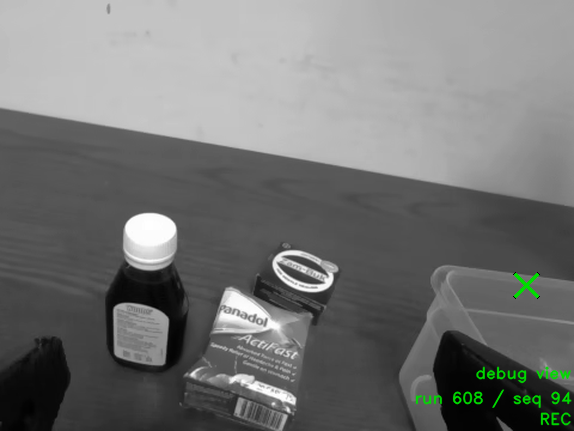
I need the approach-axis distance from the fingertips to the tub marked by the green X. Around 14.1cm.
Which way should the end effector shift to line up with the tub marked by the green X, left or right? Right.
